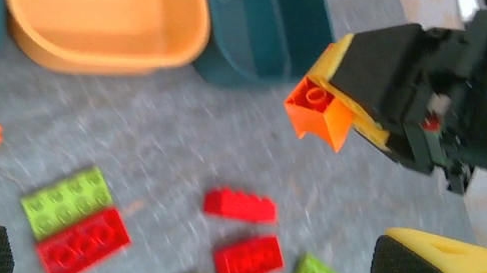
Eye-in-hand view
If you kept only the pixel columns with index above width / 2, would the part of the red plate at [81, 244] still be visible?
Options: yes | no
no
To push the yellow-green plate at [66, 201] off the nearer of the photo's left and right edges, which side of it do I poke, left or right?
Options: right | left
right
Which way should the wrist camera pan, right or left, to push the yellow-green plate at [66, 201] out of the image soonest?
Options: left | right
right
